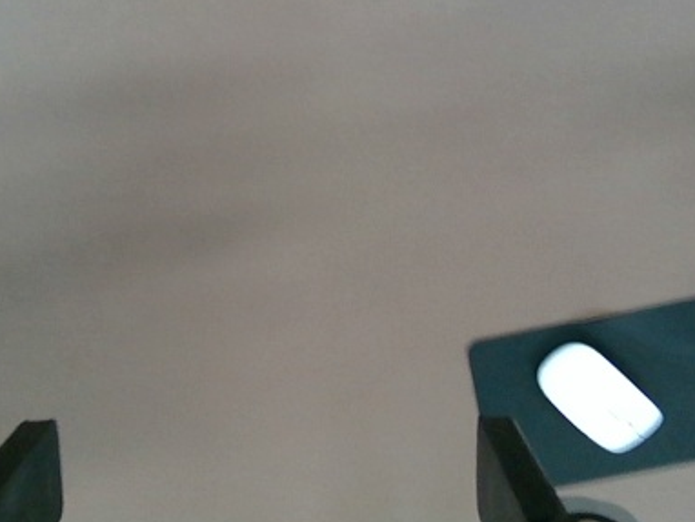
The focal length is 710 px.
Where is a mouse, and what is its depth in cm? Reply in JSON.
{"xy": [599, 397], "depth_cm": 56.2}
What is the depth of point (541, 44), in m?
0.507
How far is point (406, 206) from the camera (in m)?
0.542
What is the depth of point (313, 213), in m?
0.544
